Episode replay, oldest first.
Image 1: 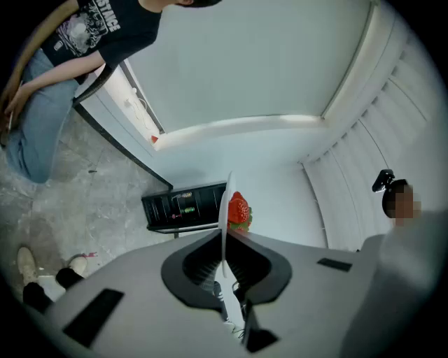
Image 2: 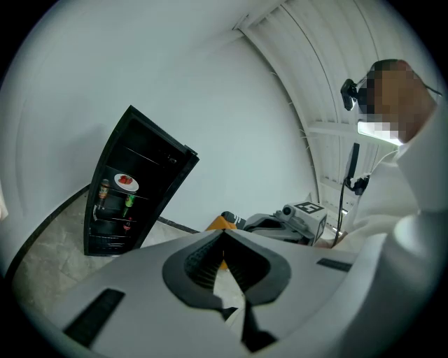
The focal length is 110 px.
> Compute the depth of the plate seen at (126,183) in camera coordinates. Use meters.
0.450 m
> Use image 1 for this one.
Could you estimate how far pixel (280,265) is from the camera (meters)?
0.046 m
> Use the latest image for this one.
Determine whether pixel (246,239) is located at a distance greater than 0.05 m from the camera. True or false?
True
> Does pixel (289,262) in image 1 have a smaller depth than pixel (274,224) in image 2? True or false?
True
